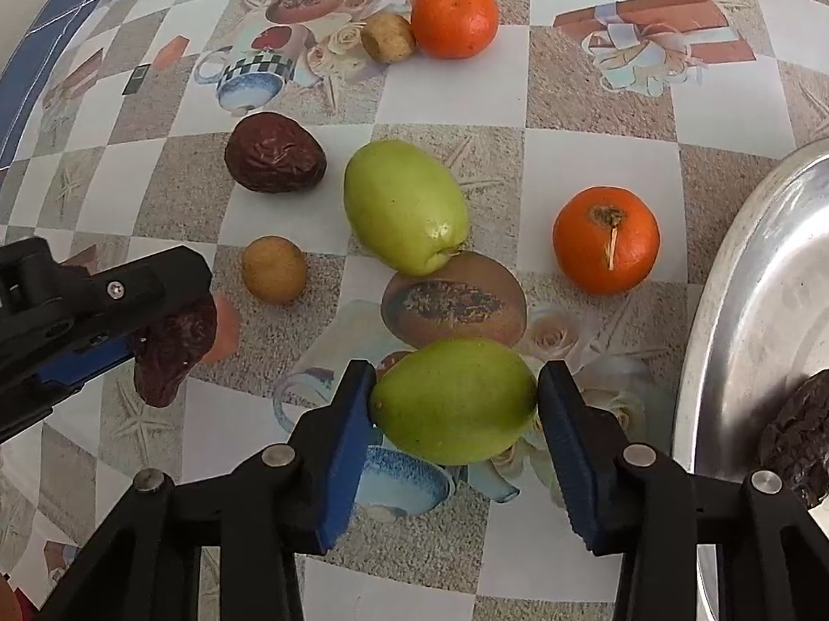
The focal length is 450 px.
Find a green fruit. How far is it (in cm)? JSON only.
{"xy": [404, 203], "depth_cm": 13.6}
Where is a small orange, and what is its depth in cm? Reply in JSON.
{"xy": [453, 11], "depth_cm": 16.4}
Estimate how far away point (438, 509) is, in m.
0.136
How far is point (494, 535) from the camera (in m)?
0.131
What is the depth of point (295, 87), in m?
0.201
